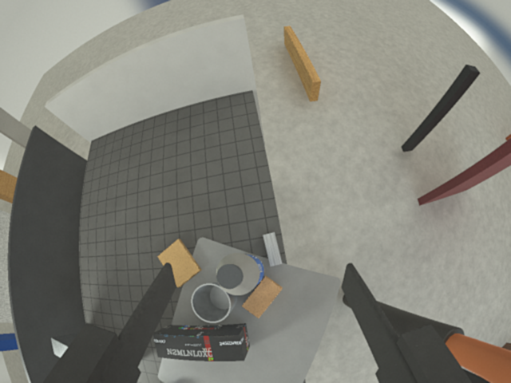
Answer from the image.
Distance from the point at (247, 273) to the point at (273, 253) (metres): 0.13
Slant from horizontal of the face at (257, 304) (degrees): 0
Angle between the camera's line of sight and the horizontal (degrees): 71
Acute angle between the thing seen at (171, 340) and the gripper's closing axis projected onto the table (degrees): 9
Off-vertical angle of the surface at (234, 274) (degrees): 90
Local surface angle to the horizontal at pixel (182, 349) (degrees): 0
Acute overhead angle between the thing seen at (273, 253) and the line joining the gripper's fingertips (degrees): 77
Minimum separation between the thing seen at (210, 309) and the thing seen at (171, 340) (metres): 0.03
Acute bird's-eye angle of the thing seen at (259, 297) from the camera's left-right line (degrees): 53
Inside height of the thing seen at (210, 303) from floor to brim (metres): 0.08
